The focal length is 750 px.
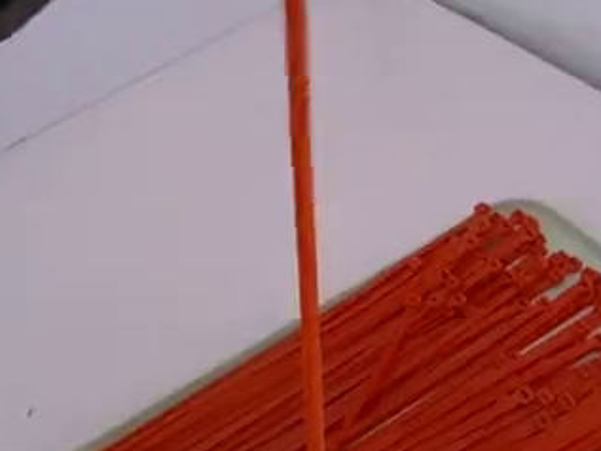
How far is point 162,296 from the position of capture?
0.556 m

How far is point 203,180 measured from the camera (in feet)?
2.114

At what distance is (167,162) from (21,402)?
0.835ft

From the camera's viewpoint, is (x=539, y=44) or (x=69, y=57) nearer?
(x=539, y=44)

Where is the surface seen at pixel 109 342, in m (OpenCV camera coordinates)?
(-0.138, 0.085, 0.536)

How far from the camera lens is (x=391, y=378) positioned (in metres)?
0.443

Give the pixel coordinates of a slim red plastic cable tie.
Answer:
(304, 192)

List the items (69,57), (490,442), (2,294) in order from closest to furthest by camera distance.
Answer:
1. (490,442)
2. (2,294)
3. (69,57)

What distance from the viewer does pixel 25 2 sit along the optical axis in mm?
110

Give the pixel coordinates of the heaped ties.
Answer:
(526, 393)

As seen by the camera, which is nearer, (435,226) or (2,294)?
(435,226)

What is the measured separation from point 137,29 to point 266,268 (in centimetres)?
35.2

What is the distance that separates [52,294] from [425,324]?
30.4 cm

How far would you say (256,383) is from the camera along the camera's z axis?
0.467 metres

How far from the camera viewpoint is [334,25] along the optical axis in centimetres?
78.1

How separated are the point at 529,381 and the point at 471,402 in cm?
3.5

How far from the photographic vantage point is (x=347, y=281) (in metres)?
0.519

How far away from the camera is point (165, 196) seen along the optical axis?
645 mm

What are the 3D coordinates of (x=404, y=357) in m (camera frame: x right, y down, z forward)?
(0.064, 0.081, 0.451)
